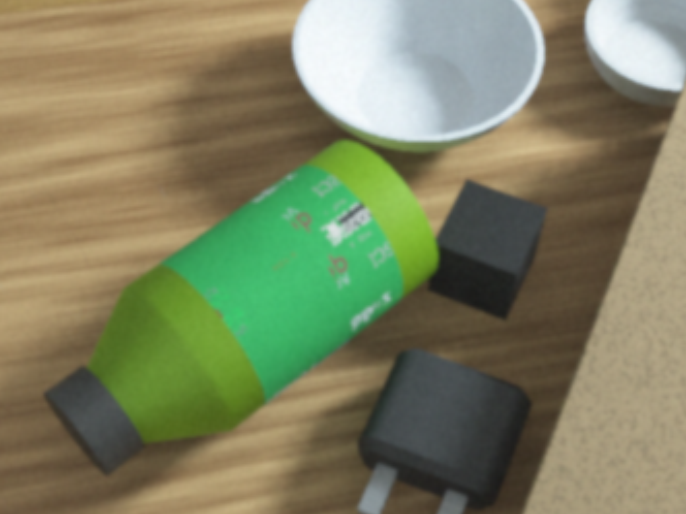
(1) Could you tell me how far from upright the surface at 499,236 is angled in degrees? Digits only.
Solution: 90
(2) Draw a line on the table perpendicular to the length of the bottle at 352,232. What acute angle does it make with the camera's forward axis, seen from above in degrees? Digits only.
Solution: 41
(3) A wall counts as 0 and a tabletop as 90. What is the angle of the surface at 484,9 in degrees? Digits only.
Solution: 33
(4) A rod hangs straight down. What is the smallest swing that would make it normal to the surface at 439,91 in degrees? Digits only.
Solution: 0
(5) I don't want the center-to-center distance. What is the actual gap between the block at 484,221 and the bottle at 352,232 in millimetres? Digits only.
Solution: 3
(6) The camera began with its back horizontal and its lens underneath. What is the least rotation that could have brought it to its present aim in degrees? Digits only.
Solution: 34
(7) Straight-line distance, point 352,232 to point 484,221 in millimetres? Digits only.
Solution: 51
